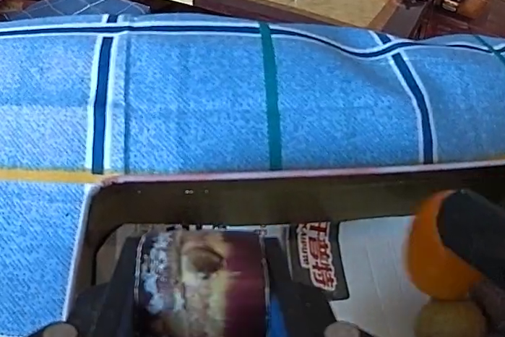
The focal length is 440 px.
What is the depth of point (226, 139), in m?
0.195
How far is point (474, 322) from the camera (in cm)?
12.6
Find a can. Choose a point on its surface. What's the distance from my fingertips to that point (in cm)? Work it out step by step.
Where the fingertips would meet: pixel (199, 254), depth ≈ 13.1 cm
Can: pixel (203, 296), depth ≈ 9.1 cm
Ahead = object depth − fingertip depth = 9.1 − 13.1 = -4.0 cm
Right of the fingertips ≈ 0.1 cm
Down from the fingertips ≈ -0.1 cm
Total distance = √(ahead² + right² + down²) = √((-4.0)² + 0.1² + (-0.1)²) = 4.0 cm
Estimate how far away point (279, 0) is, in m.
1.323
